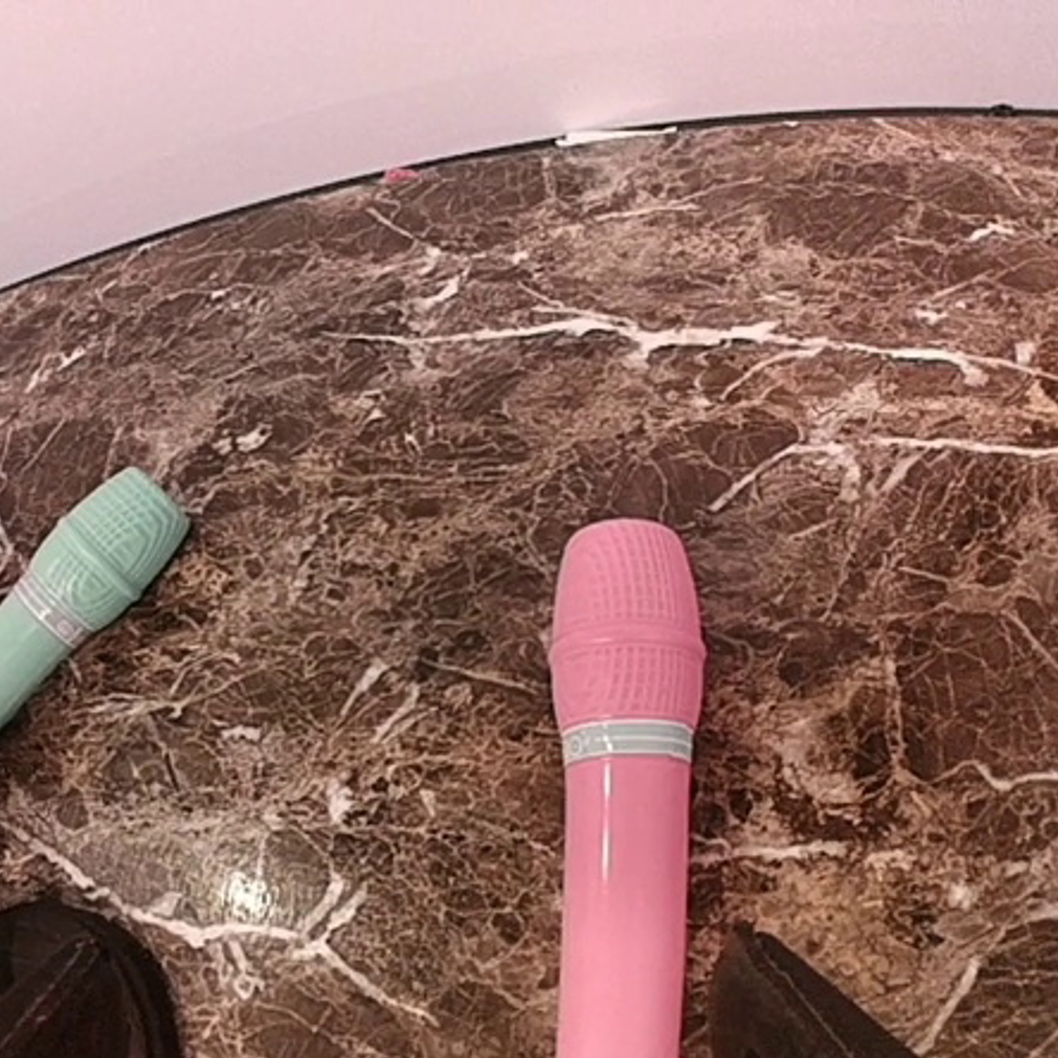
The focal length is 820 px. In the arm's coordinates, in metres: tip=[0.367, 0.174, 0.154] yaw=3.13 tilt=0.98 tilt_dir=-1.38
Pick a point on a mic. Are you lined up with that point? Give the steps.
Mic: at (625, 656)
Spot straight below the gripper: (552, 982)
Offset right in the image ≈ 0.027 m
Offset up in the image ≈ 0.081 m
Image right, in the arm's axes = (cos(yaw), sin(yaw)) = (cos(3.13), sin(3.13)) = (-1.000, 0.012)
Image up, in the arm's axes = (-sin(yaw), cos(yaw)) = (-0.012, -1.000)
Move = offset right · image right + offset up · image up = 0.027 · (-1.000, 0.012) + 0.081 · (-0.012, -1.000) = (-0.028, -0.081) m
New position = tip + move = (0.367, 0.174) + (-0.028, -0.081) = (0.339, 0.093) m
Distance to move = √((-0.028)² + (-0.081)²) = 0.086 m
Lined up (within 0.02 m)? 0.086 ≥ 0.02, so no
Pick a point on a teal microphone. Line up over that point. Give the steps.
Teal microphone: at (108, 549)
Spot straight below the gripper: (552, 982)
Offset right in the image ≈ -0.154 m
Offset up in the image ≈ 0.150 m
Image right, in the arm's axes = (cos(yaw), sin(yaw)) = (cos(3.13), sin(3.13)) = (-1.000, 0.012)
Image up, in the arm's axes = (-sin(yaw), cos(yaw)) = (-0.012, -1.000)
Move = offset right · image right + offset up · image up = -0.154 · (-1.000, 0.012) + 0.150 · (-0.012, -1.000) = (0.152, -0.152) m
New position = tip + move = (0.367, 0.174) + (0.152, -0.152) = (0.519, 0.022) m
Distance to move = √(0.152² + (-0.152)²) = 0.215 m
Lined up to begin with (within 0.02 m)? 0.215 ≥ 0.02, so no
